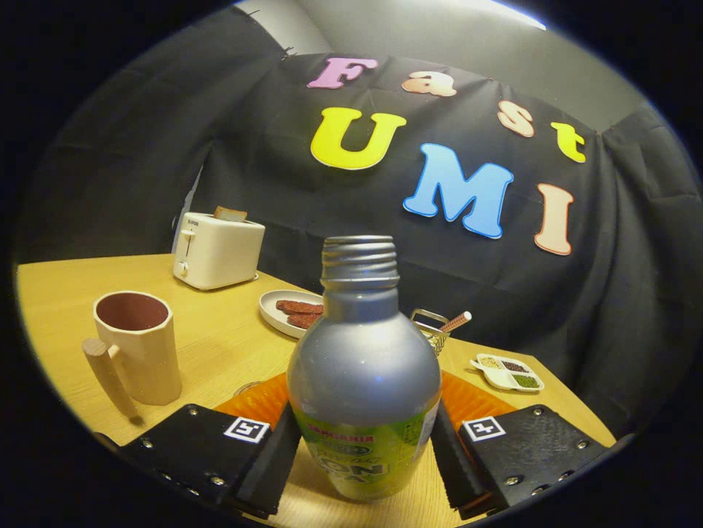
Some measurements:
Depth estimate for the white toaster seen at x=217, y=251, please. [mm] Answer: 440 millimetres
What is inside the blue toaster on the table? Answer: The toaster is white or cream rather than blue, and a slice of bread is sticking out of it.
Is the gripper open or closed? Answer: Open, around the bottle
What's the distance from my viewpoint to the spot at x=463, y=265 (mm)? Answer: 651 millimetres
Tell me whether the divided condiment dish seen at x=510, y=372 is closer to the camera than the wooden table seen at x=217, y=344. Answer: no
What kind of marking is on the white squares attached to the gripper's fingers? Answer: Black-and-white square marker patterns
